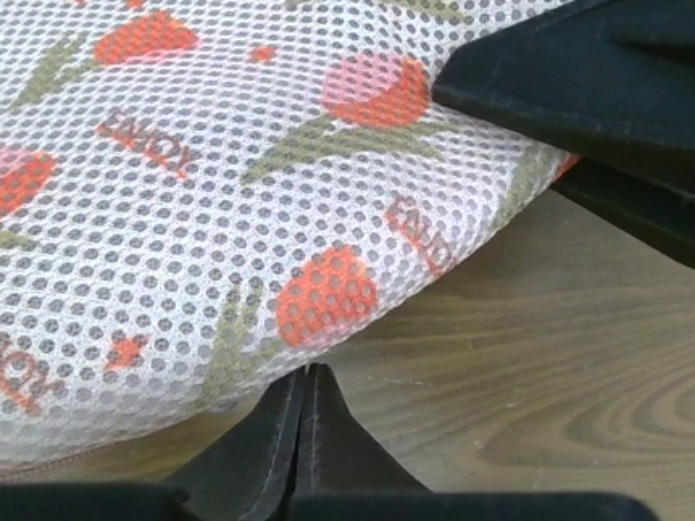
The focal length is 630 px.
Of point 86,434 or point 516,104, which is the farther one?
point 516,104

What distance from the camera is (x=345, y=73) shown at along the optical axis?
144mm

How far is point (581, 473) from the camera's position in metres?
0.221

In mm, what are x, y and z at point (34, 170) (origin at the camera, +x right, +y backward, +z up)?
(-62, -124, 18)

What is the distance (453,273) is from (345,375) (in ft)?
0.176

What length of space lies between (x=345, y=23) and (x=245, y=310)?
0.249 ft

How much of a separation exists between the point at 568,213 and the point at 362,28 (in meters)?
0.129

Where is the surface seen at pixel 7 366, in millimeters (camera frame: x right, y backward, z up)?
(-56, -101, -17)

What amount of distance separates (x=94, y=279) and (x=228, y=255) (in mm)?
24

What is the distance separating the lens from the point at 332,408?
11.1cm

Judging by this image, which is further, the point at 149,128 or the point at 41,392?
the point at 149,128

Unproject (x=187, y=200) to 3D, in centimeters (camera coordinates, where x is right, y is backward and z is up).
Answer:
(-3.1, -12.2, 1.1)

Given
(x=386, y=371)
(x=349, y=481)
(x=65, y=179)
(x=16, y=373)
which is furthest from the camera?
(x=386, y=371)

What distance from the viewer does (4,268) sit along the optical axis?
0.359ft

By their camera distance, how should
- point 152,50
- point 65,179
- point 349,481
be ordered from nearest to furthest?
point 349,481 → point 65,179 → point 152,50

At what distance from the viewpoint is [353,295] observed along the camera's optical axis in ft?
0.386

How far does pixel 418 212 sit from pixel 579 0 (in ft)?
0.185

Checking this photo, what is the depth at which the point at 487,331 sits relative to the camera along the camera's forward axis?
0.221 metres

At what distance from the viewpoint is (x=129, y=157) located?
0.413 feet

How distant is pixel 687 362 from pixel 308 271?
19.6cm

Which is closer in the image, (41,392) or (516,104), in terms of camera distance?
(41,392)

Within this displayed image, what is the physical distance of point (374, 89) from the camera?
0.466 ft

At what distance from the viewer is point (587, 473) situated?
0.222 meters
